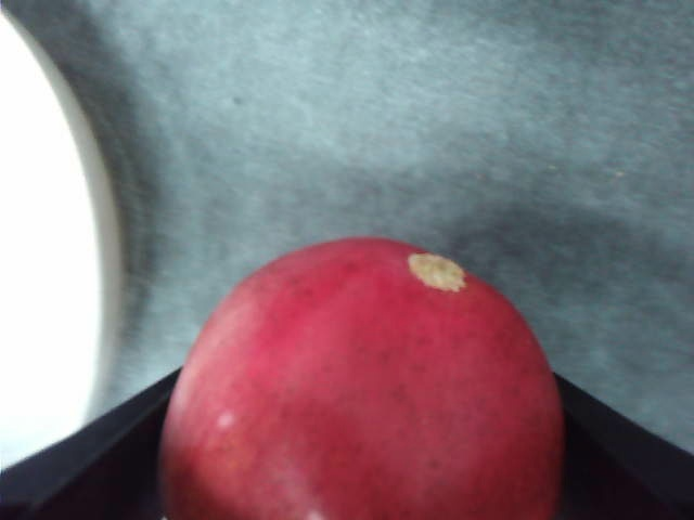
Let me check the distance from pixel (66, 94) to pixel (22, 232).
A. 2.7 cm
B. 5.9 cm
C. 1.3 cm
B. 5.9 cm
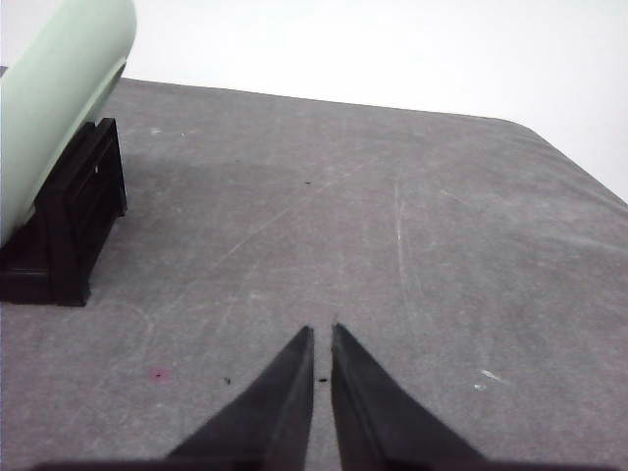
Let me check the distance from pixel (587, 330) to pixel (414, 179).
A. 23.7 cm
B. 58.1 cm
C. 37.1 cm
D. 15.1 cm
A. 23.7 cm
